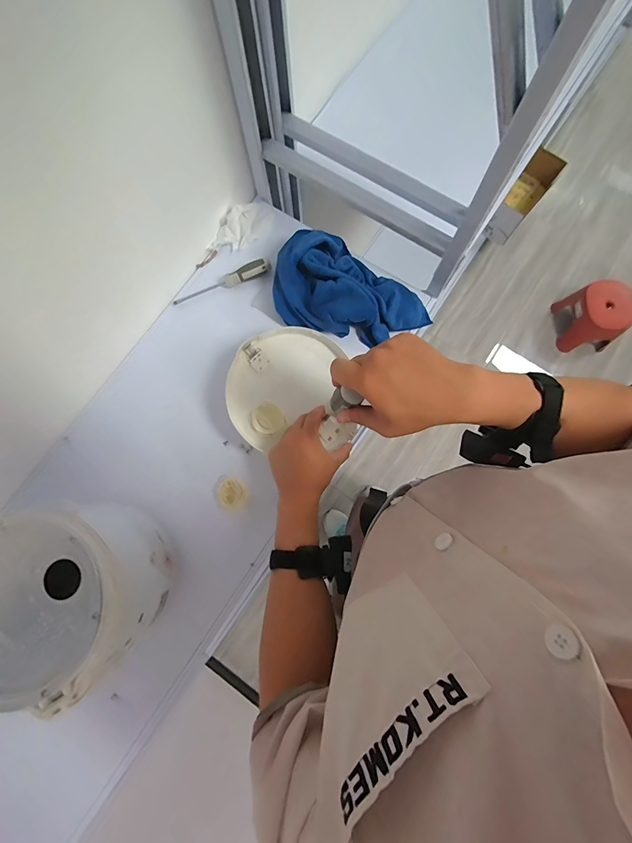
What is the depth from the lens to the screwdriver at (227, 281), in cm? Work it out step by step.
Edges: (175, 305), (266, 260)
Physical size across the line of sight ≈ 18.9 cm
Size in the image = √((266 - 175)² + (305 - 260)²) = 102 px
Focal length ≈ 360 px
Distance from the camera = focal length × physical size / size in the image = 360 × 18.9 / 102 = 66.7 cm
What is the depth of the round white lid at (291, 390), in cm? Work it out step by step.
Edges: (231, 423), (337, 344)
Physical size across the line of sight ≈ 21.6 cm
Size in the image = √((337 - 231)² + (423 - 344)²) = 132 px
Distance from the camera = focal length × physical size / size in the image = 360 × 21.6 / 132 = 58.9 cm
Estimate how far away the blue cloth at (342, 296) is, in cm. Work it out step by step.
Edges: (273, 275), (431, 320)
Physical size across the line of sight ≈ 28.2 cm
Size in the image = √((431 - 273)² + (320 - 275)²) = 164 px
Distance from the camera = focal length × physical size / size in the image = 360 × 28.2 / 164 = 61.9 cm
